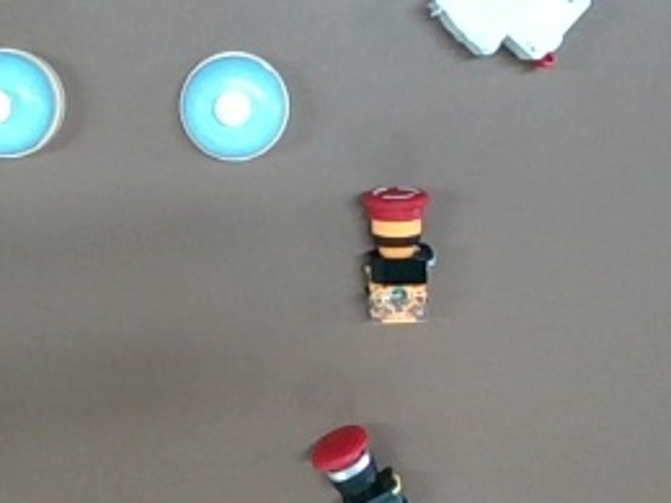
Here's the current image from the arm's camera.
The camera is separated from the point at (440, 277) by 61.4 centimetres.
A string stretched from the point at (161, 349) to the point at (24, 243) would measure 10.5 centimetres.
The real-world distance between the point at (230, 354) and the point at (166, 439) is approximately 6.8 centimetres.
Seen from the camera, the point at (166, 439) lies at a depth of 62.4 centimetres.
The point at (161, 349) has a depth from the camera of 61.4 centimetres.
